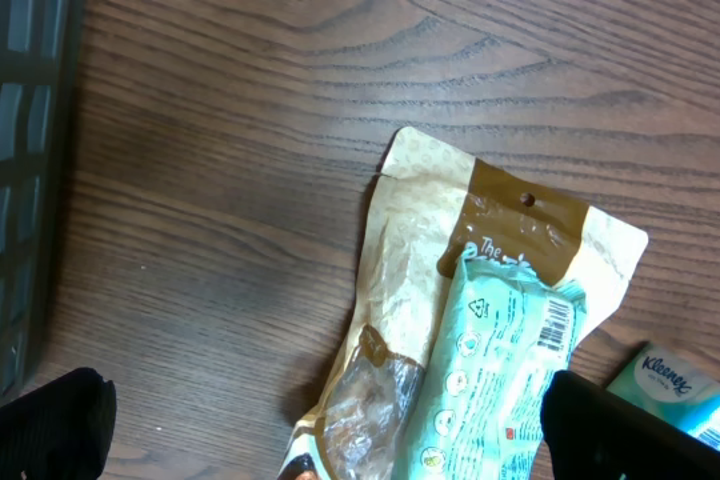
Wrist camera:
For this frame, decide whether the end effector is aligned with the brown snack bag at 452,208 to within 3cm.
Answer:
no
For this frame, decide whether the end effector is aligned with the teal tissue packet at 512,324 to within 4.5cm.
Answer:
no
Side of the barcode at 556,326 with respect to the end effector: left or right?
Answer:
right
